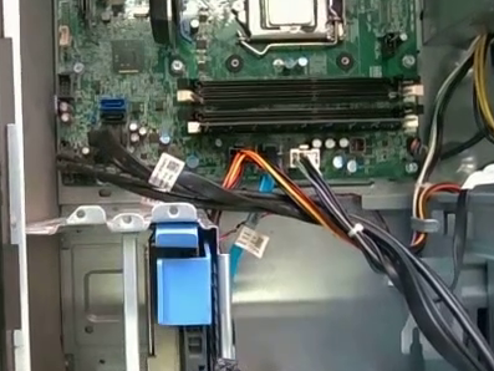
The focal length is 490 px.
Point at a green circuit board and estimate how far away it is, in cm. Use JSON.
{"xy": [111, 56], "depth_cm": 33.2}
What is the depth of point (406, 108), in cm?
32.0
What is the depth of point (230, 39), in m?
0.333
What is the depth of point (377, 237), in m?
0.279
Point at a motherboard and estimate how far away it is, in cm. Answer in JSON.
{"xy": [230, 23], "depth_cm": 33.3}
